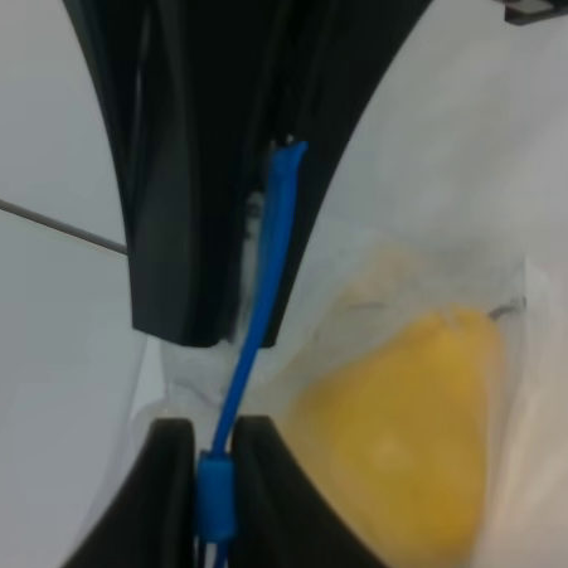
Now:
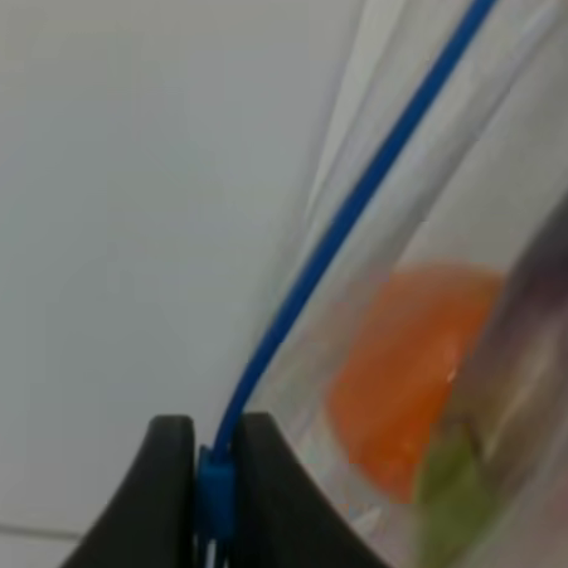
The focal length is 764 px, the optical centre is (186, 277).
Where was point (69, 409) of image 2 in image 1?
out of view
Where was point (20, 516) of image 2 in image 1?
out of view
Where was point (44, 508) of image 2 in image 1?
out of view
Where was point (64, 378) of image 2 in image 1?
out of view
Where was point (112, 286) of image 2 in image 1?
out of view
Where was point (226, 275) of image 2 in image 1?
out of view
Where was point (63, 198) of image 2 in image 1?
out of view
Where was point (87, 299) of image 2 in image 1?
out of view
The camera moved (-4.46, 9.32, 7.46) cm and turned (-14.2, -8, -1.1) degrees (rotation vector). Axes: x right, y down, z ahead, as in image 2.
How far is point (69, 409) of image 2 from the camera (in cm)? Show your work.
In image 1: out of view, so can't triangulate
Estimated depth ≈ 40.6 cm
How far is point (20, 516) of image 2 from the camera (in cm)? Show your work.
In image 1: out of view, so can't triangulate
Estimated depth ≈ 43.0 cm
